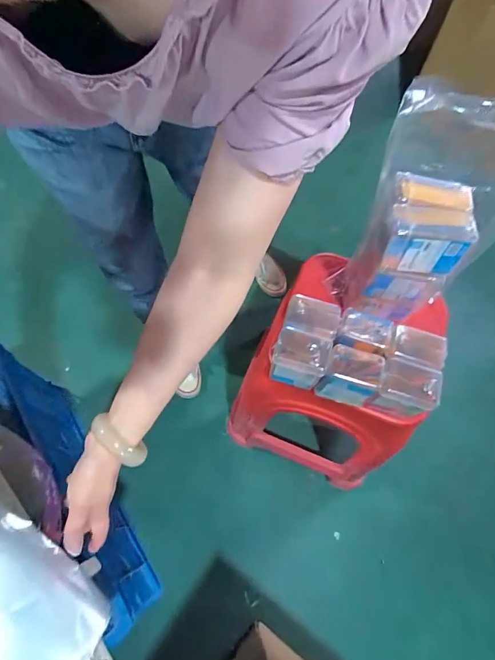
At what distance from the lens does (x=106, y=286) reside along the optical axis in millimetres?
1330

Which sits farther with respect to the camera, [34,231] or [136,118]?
[34,231]

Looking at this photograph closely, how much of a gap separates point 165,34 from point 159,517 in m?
0.984

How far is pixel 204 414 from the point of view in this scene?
3.465 feet

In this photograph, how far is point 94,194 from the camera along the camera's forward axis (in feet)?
2.019

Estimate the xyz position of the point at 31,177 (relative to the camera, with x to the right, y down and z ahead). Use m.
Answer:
(-0.794, -0.561, 1.362)

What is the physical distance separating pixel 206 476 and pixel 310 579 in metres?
0.367

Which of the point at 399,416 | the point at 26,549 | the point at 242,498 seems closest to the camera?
the point at 26,549

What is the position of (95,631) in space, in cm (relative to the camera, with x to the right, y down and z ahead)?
(-16.3, 32.2, 39.7)

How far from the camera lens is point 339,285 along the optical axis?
0.693 metres

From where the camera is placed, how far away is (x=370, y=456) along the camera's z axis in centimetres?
74.7

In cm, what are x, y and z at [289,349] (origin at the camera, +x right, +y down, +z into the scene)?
(6.1, 2.8, 53.6)

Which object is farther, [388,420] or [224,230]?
[388,420]

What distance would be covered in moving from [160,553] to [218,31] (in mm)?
1009

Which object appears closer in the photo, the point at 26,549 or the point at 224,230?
the point at 224,230

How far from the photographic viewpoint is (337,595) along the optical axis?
937mm

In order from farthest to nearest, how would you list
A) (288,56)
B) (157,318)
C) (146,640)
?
(146,640)
(157,318)
(288,56)

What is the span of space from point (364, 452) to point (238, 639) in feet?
1.772

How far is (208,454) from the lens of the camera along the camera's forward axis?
1026mm

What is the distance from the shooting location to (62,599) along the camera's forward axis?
406 millimetres

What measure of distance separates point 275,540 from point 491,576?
3.113 feet

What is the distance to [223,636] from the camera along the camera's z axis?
0.854 metres

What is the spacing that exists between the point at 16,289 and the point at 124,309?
36.8 centimetres
